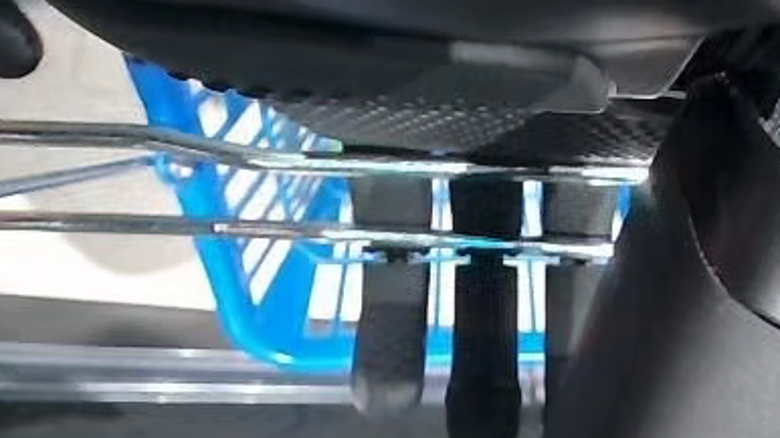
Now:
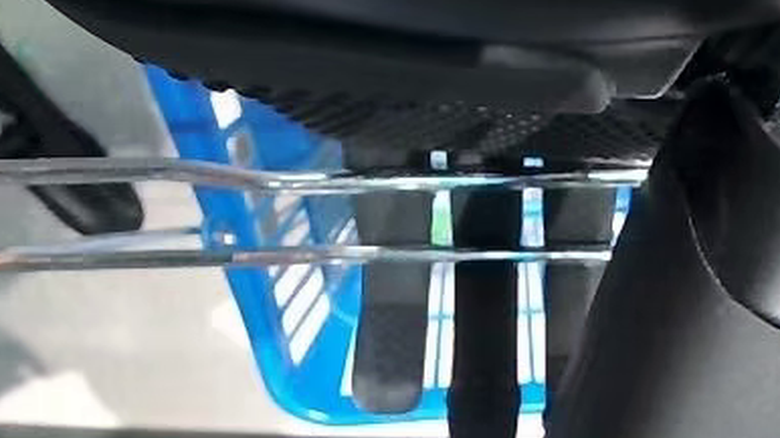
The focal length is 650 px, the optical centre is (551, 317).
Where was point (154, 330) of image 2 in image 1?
[122, 198]
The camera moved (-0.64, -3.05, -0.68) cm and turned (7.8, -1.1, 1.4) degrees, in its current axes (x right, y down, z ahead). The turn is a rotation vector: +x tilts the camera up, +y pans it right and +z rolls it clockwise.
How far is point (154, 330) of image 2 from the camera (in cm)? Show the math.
Same point in image 1: (122, 198)
Lens distortion: small
With the camera's turn undone = (122, 198) rotated by (-7.8, 1.1, -1.4) degrees = (144, 299)
Shift in y = 299 - 330 = -31 px
Pixels from centre = 299 - 317 = -18 px
Depth = (focal length * move down - pixels from centre * move ahead) / shift = (650 * (-3.05) - (-18) * (-0.68)) / (-31) = (-1982.5 - 12.24) / (-31) = -1994.74 / (-31) = 64.3 cm
